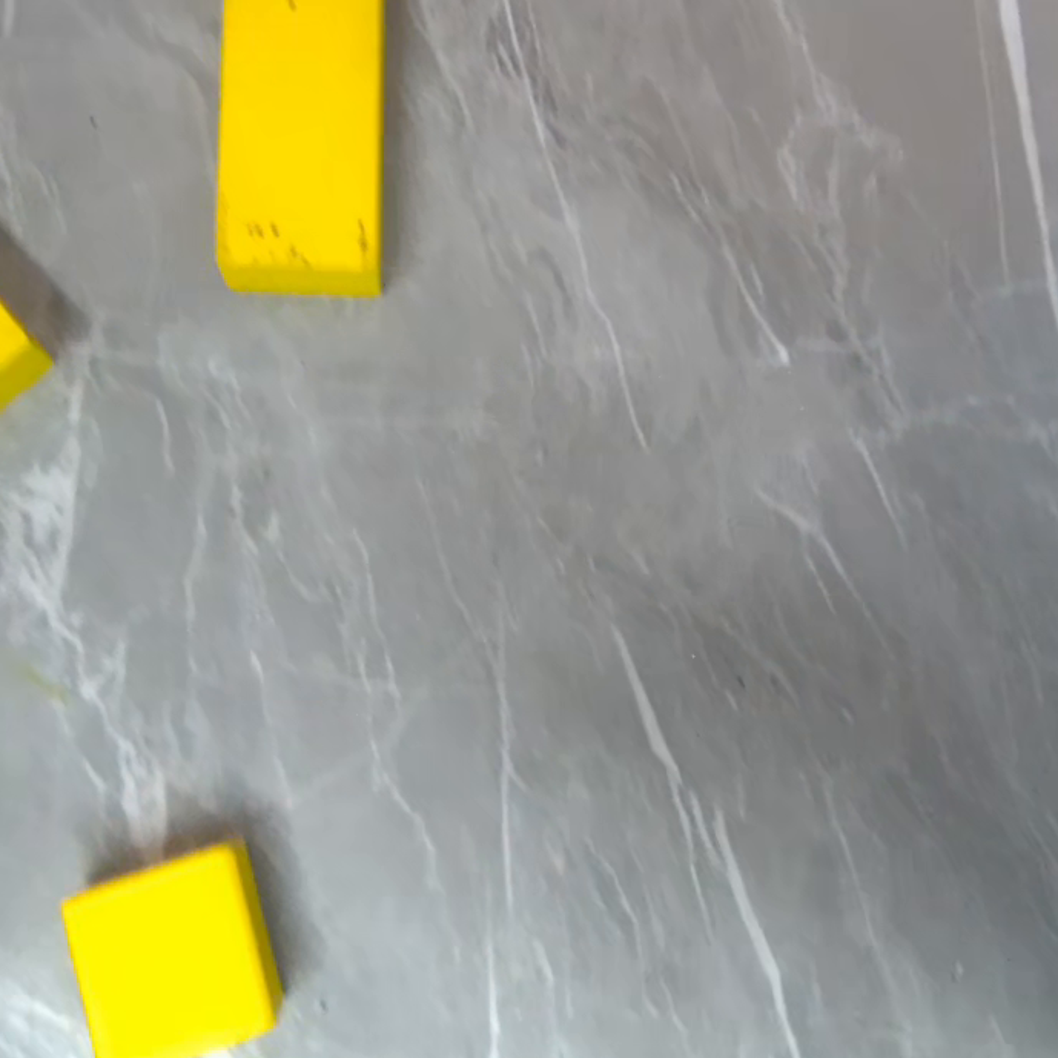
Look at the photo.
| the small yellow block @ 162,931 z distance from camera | 17.9 centimetres |
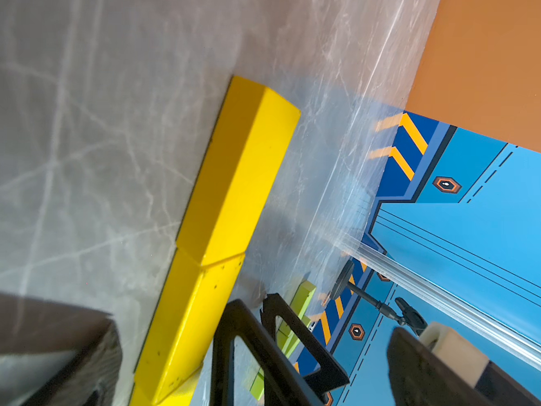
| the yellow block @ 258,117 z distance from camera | 8.5 centimetres |
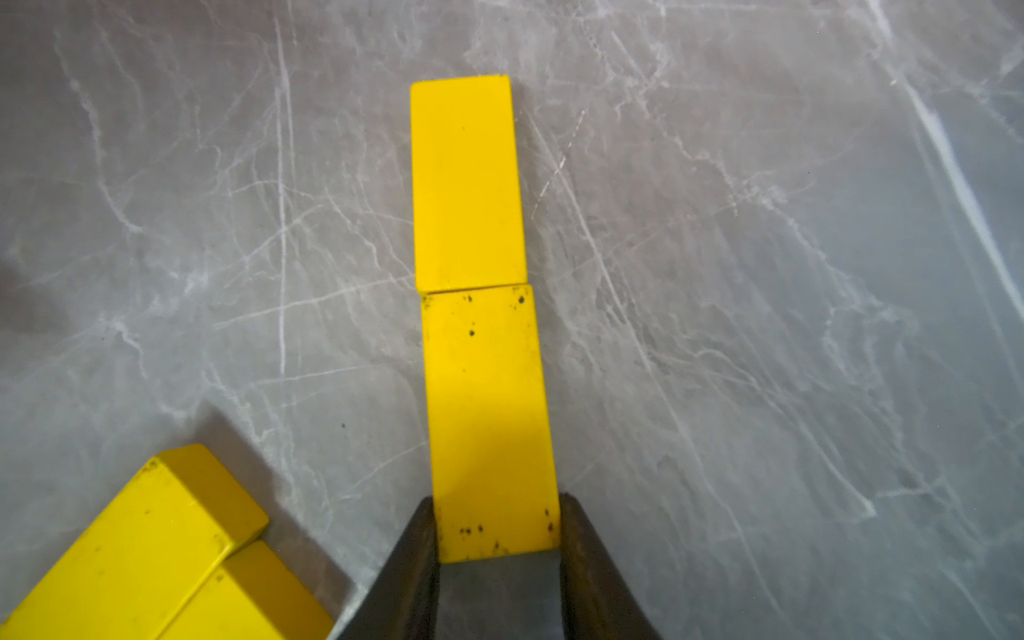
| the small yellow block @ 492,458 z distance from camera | 8.9 centimetres |
